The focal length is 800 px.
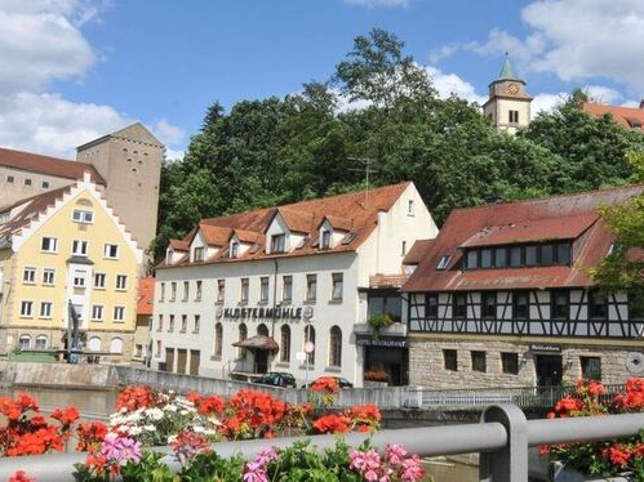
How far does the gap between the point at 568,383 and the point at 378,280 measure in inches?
522

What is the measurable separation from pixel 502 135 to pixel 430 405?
103 feet

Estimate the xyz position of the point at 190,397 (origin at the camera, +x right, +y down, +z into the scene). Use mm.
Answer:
(-842, 1004, 5084)

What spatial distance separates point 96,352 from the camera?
5879 cm

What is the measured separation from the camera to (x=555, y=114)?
59983 mm

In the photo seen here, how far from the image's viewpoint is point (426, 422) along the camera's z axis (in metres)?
28.4

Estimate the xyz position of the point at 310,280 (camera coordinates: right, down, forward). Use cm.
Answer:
(-64, 214, 4345)

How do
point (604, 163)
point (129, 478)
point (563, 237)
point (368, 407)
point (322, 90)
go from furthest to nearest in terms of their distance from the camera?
point (322, 90) > point (604, 163) > point (563, 237) > point (368, 407) > point (129, 478)

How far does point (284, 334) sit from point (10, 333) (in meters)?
23.6

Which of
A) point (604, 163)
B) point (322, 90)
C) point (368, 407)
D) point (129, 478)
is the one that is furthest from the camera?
point (322, 90)

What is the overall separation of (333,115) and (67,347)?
32.4 metres

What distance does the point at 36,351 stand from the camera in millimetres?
50410

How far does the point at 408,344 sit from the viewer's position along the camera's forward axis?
1506 inches

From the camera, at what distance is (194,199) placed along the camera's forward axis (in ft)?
232

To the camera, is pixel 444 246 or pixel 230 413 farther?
pixel 444 246

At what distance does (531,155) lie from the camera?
53.5 metres

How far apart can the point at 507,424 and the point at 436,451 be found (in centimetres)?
44

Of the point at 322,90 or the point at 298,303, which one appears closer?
the point at 298,303

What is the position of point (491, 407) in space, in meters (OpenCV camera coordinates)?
(0.81, 0.81, 3.89)

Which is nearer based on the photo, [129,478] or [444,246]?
[129,478]

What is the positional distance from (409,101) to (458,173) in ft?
54.0

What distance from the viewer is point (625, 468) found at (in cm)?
452

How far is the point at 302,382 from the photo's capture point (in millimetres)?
41305
